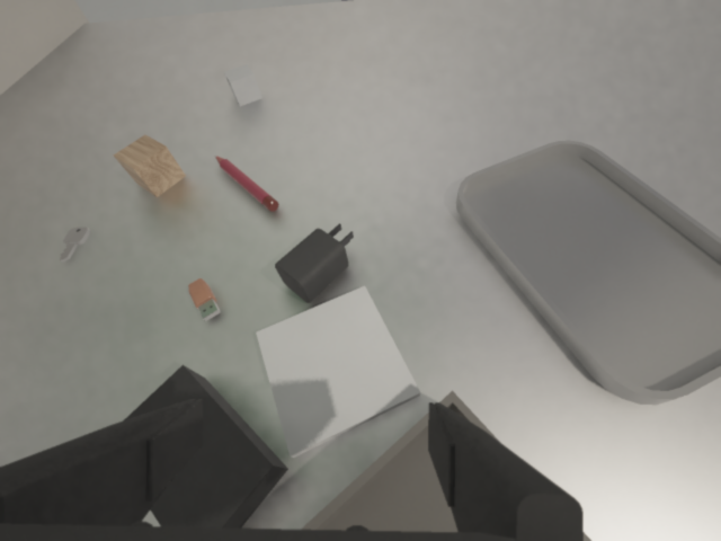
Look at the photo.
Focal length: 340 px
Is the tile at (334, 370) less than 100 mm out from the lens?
No.
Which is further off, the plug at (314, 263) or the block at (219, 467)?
The plug.
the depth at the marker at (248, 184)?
314 mm.
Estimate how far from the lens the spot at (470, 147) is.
328 mm.
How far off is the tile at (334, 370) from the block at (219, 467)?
78 mm.
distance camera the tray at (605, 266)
240 mm.
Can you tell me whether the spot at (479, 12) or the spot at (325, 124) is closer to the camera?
The spot at (325, 124).
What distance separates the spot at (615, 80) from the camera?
363 mm.
